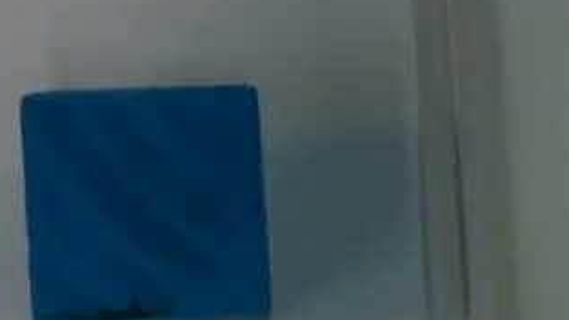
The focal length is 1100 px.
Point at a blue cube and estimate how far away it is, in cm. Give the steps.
Location: (148, 208)
Endpoints: (26, 216), (266, 204)
Span in pixels = √((266 − 26)² + (216 − 204)²) = 240 px
Actual span ≈ 4.9 cm
Depth = focal length × actual span / span in pixels = 1100 × 4.9 / 240 = 22.5 cm
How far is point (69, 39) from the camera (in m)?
0.284
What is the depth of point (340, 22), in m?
0.292
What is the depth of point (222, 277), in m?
0.232
